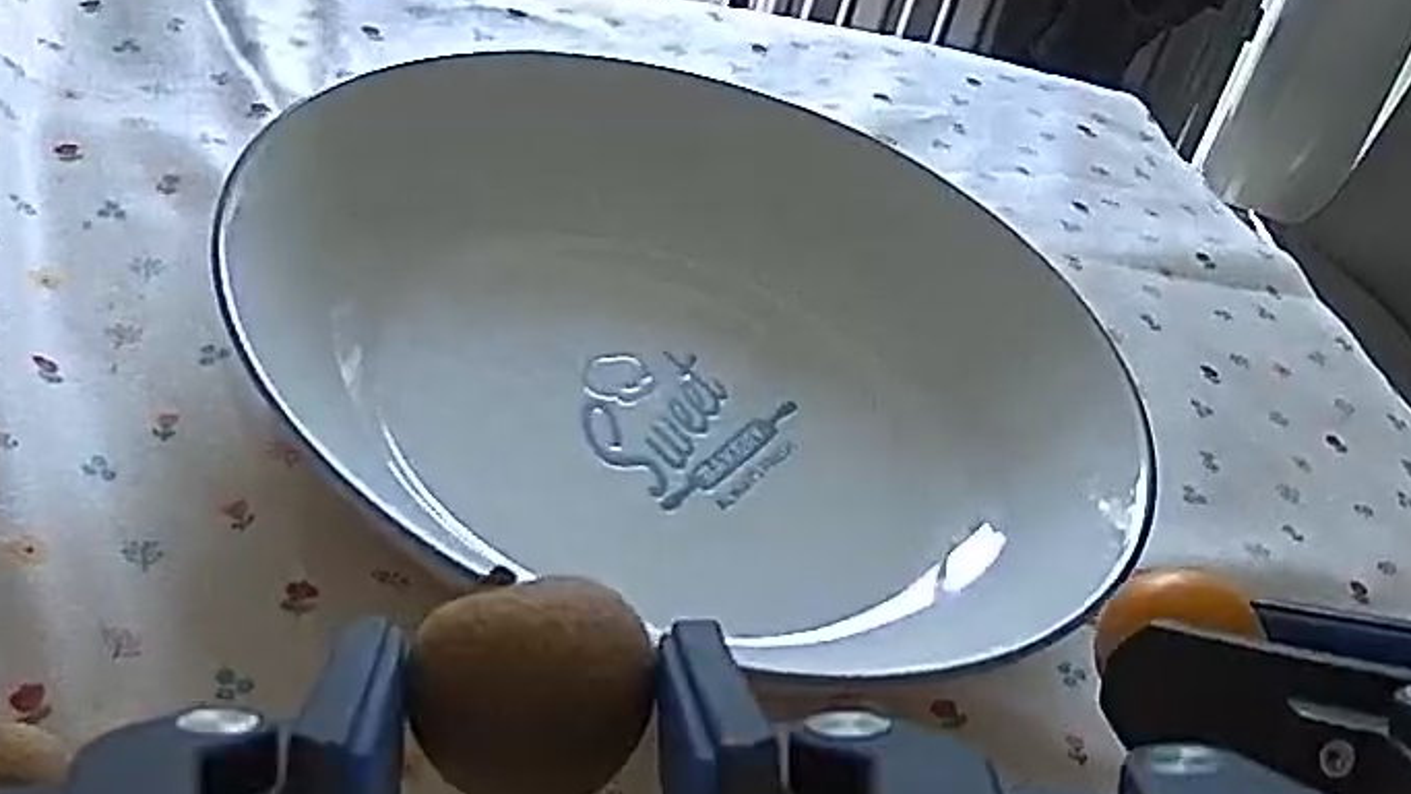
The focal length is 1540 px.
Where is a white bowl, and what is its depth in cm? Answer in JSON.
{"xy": [664, 336], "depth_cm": 36.8}
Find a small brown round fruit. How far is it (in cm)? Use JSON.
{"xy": [527, 681], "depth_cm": 14.1}
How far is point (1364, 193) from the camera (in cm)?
121.4
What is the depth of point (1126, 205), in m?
0.505
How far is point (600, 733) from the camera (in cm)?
14.1
